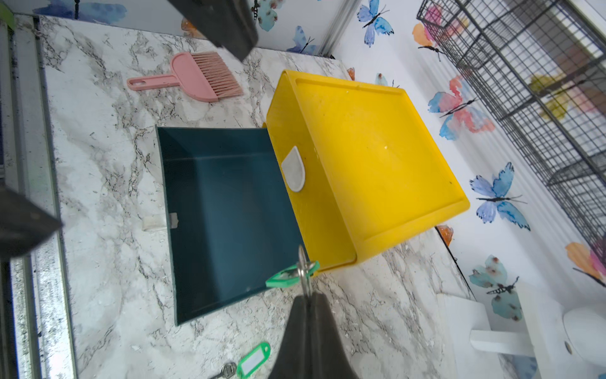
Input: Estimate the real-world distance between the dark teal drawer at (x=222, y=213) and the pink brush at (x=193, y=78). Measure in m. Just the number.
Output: 0.302
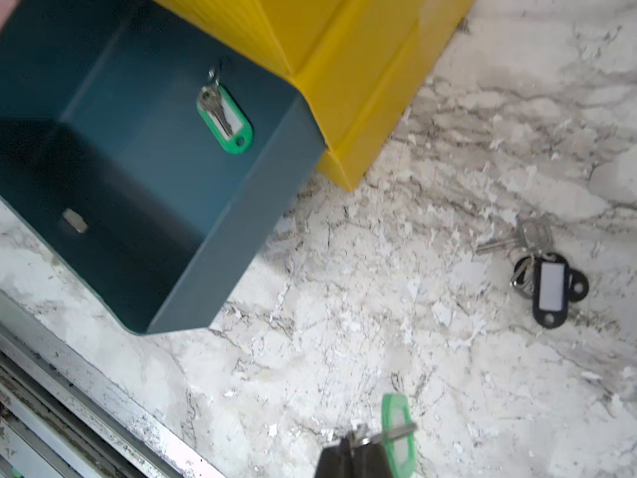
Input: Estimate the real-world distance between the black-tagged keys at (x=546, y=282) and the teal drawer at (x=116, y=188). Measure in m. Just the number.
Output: 0.292
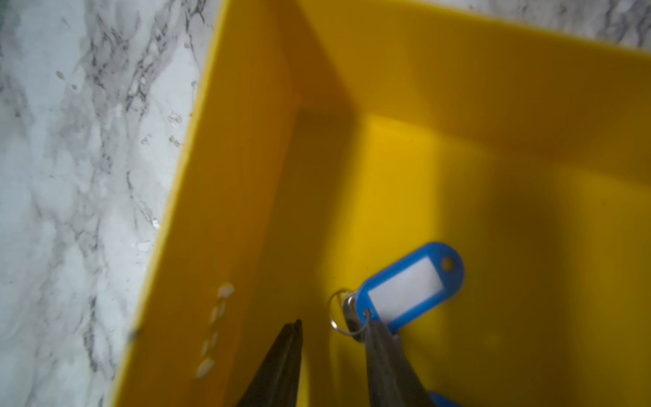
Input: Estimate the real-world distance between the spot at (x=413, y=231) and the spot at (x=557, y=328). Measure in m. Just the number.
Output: 0.074
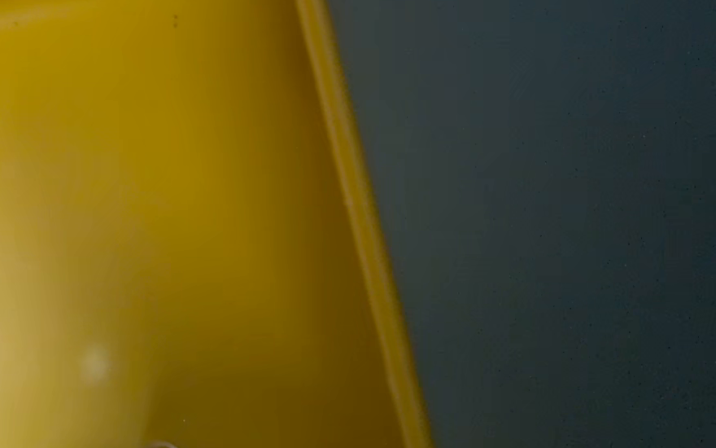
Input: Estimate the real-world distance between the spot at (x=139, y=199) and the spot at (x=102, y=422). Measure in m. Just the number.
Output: 0.049
